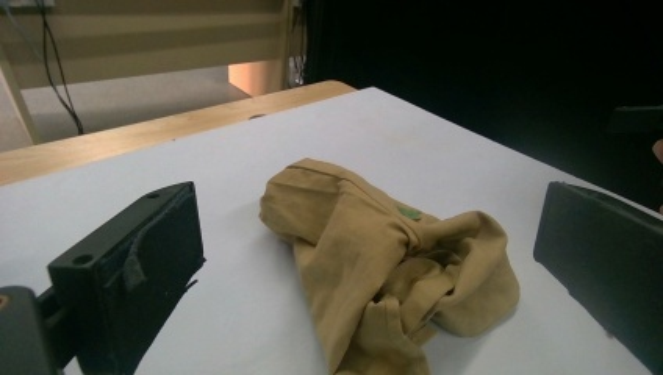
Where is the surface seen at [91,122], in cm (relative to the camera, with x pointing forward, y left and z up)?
(174.3, 124.3, 33.7)

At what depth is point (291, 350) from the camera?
0.231 meters

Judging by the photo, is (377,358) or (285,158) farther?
(285,158)

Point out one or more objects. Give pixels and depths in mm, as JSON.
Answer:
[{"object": "cloth", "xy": [376, 249], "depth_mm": 199}]

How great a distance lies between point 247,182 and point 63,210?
16.8 centimetres

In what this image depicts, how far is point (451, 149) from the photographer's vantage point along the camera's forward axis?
501 mm

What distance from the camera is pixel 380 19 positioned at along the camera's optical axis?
4.116 ft

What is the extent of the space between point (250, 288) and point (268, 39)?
1.797 m

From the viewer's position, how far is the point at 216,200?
13.46 inches

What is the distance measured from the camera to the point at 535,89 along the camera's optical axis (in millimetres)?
913

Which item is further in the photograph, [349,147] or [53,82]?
[53,82]

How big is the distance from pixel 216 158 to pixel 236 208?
0.312 feet

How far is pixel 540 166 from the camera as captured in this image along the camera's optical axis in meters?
0.494

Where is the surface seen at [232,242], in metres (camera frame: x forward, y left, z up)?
(0.301, 0.088, -0.049)

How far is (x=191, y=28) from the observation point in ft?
4.948

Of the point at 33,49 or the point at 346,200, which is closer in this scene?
the point at 346,200

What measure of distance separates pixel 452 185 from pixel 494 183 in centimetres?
6.2

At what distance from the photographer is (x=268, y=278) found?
10.86 inches
